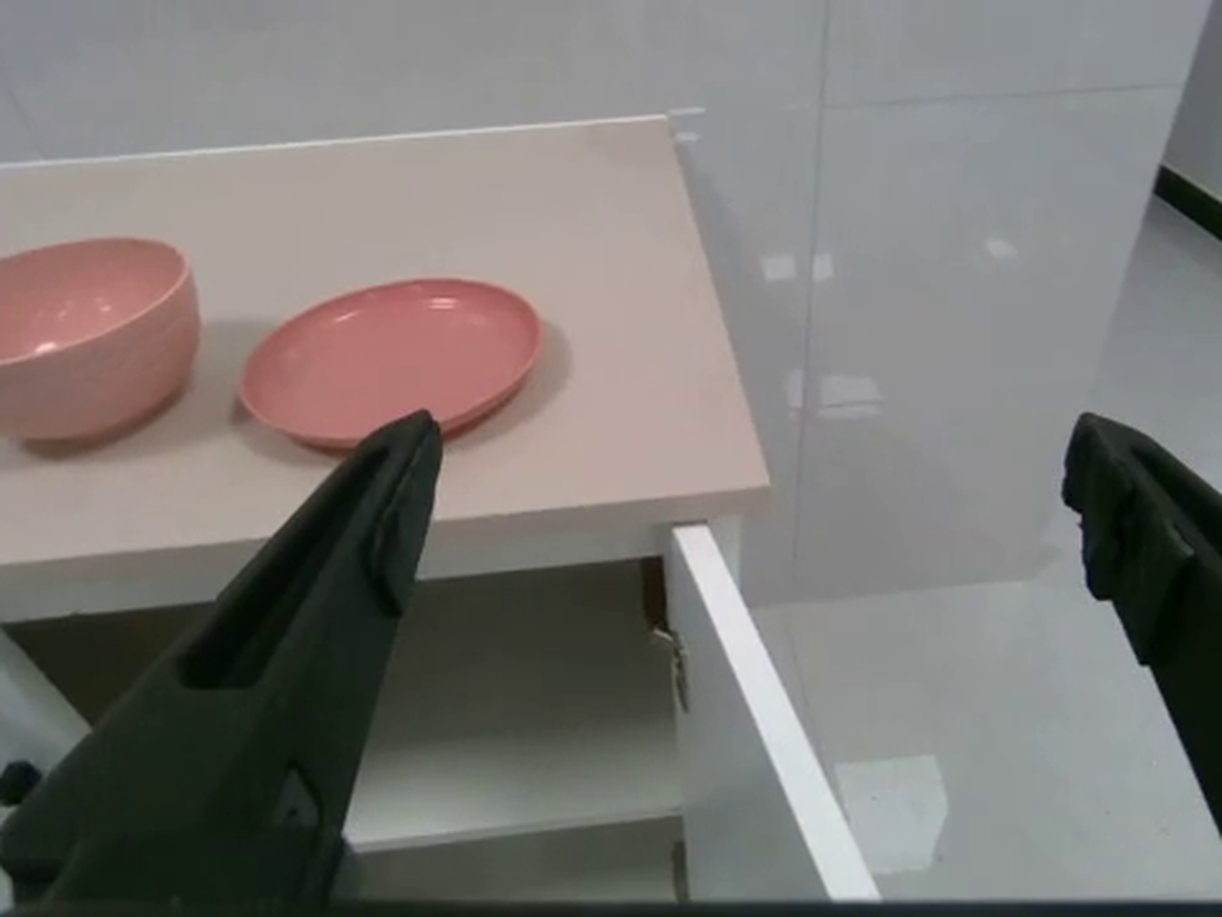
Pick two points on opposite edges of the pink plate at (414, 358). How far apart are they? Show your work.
Actual size ~ 16.4 cm
Edge pixels: (243, 384), (541, 339)
Size in the image = sqrt((541 - 243)**2 + (384 - 339)**2) = 301 px
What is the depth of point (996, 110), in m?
0.874
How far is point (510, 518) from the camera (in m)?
0.393
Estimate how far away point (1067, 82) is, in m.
0.861
